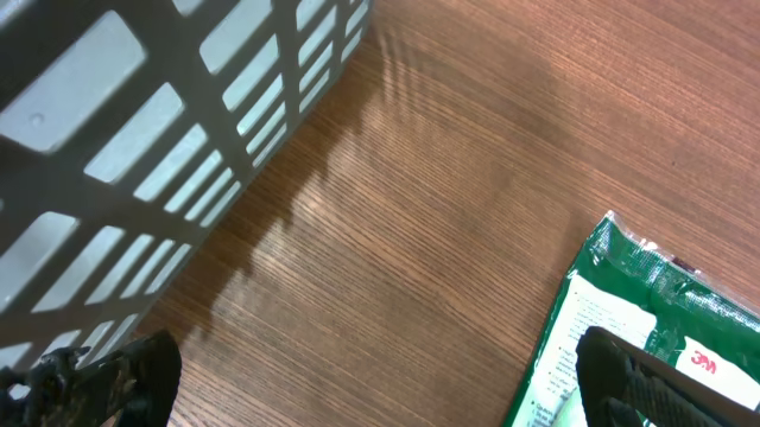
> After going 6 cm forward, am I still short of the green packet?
yes
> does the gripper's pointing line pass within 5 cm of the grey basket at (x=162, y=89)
no
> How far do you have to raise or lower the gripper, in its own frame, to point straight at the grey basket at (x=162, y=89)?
up by 5.9 cm
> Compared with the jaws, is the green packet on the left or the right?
right
